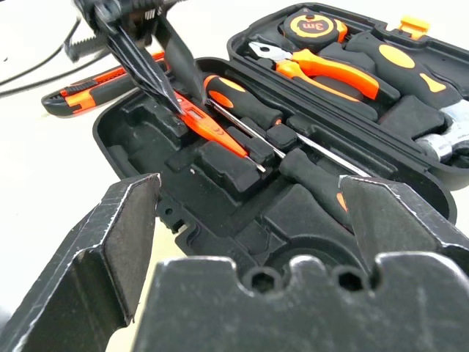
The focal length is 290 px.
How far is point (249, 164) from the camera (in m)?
0.20
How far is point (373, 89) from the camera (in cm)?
23.8
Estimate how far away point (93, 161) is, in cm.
24.5
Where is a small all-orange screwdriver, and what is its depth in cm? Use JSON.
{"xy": [198, 120], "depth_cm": 23.1}
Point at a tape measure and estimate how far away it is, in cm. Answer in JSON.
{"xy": [311, 31], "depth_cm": 29.2}
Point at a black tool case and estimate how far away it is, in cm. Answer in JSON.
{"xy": [243, 214], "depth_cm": 19.4}
